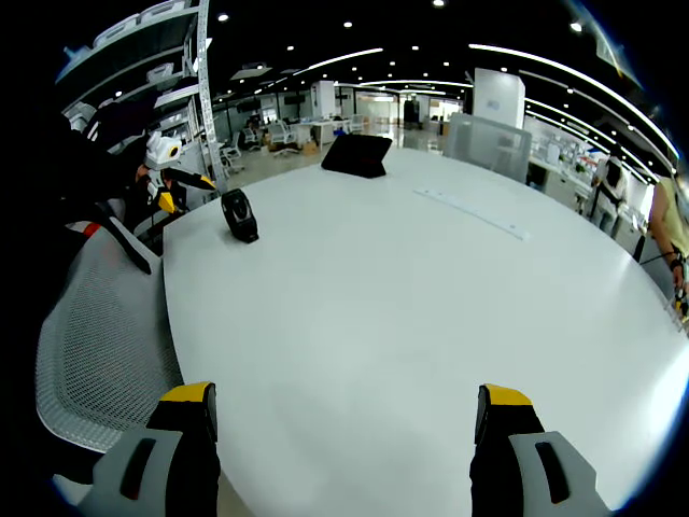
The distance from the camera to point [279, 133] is 409cm.
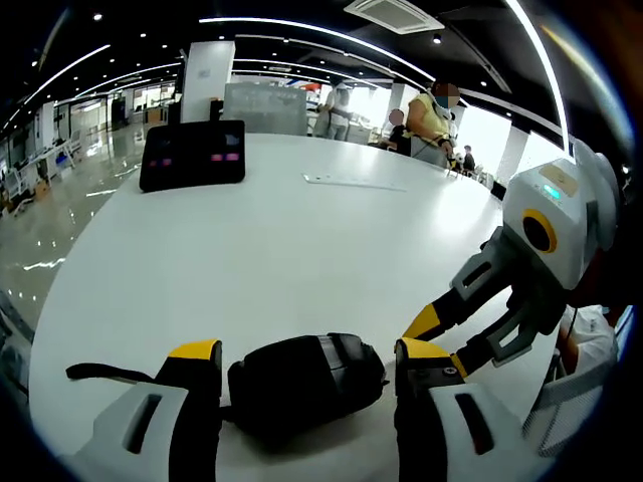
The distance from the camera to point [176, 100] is 317cm.
